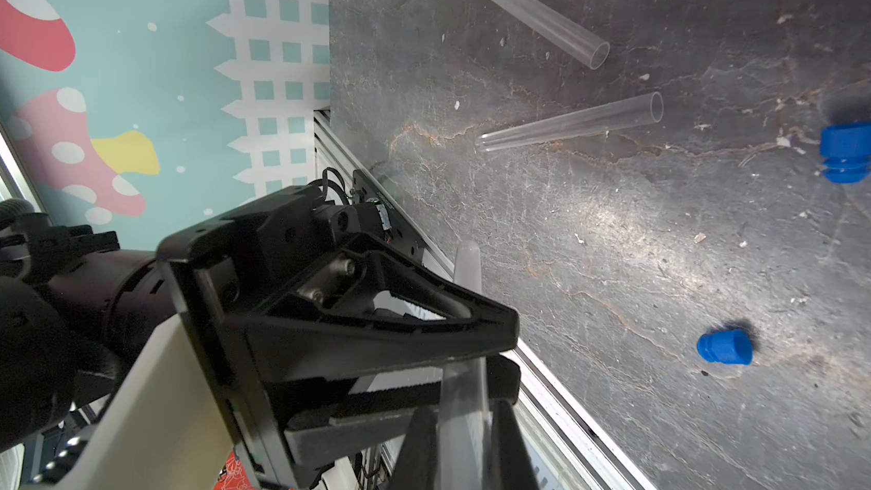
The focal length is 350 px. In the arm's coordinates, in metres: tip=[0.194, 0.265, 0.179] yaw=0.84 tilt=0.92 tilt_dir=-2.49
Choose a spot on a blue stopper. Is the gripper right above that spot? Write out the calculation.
Blue stopper: at (849, 142)
Spot straight below the gripper: (697, 275)
Gap right in the picture ≈ 0.043 m
Gap up in the picture ≈ 0.069 m
Picture right, in the arm's axes = (cos(yaw), sin(yaw)) = (cos(0.84), sin(0.84)) = (0.667, 0.745)
Picture up, in the arm's axes = (-sin(yaw), cos(yaw)) = (-0.745, 0.667)
Move = gap right · picture right + gap up · picture up = 0.043 · (0.667, 0.745) + 0.069 · (-0.745, 0.667) = (-0.023, 0.078) m
Target = tip + move = (0.194, 0.265) + (-0.023, 0.078) = (0.171, 0.343) m
Length of the move = √((-0.023)² + 0.078²) = 0.081 m
Lined up (within 0.02 m)? 0.081 ≥ 0.02, so no
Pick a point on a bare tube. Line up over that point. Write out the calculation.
Bare tube: at (577, 41)
Spot straight below the gripper: (697, 275)
Gap right in the picture ≈ -0.084 m
Gap up in the picture ≈ 0.119 m
Picture right, in the arm's axes = (cos(yaw), sin(yaw)) = (cos(0.84), sin(0.84)) = (0.667, 0.745)
Picture up, in the arm's axes = (-sin(yaw), cos(yaw)) = (-0.745, 0.667)
Move = gap right · picture right + gap up · picture up = -0.084 · (0.667, 0.745) + 0.119 · (-0.745, 0.667) = (-0.145, 0.017) m
Target = tip + move = (0.194, 0.265) + (-0.145, 0.017) = (0.049, 0.282) m
Length of the move = √((-0.145)² + 0.017²) = 0.146 m
Already lined up (within 0.02 m)? 0.146 ≥ 0.02, so no
